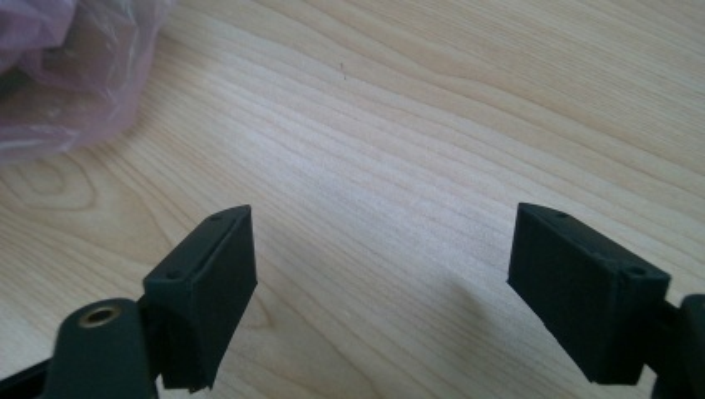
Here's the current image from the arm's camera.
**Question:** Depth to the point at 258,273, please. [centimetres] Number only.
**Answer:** 11.7

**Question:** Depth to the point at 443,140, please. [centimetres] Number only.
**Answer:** 14.2

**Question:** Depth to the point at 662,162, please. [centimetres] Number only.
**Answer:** 14.0

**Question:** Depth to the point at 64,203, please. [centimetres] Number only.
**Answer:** 12.5

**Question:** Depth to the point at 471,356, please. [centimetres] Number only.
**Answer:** 10.7

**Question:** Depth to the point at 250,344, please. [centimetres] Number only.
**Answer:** 10.7

